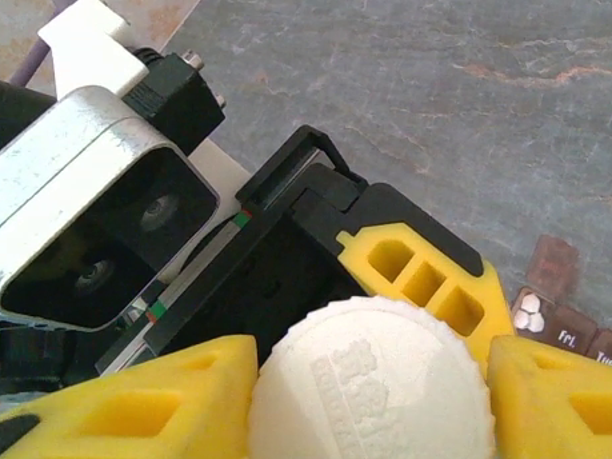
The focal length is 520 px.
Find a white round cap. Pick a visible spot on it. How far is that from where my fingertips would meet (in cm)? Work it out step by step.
Where the fingertips would meet: at (376, 359), depth: about 9.3 cm
White round cap: at (371, 394), depth: about 8.0 cm
Ahead = object depth - fingertip depth = 8.0 - 9.3 = -1.3 cm
Right of the fingertips: about -0.1 cm
Down from the fingertips: about 0.0 cm
Distance = sqrt(ahead^2 + right^2 + down^2) = sqrt((-1.3)^2 + (-0.1)^2 + 0.0^2) = 1.3 cm
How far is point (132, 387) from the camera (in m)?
0.07
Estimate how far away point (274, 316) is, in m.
0.16
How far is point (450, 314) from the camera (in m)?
0.14
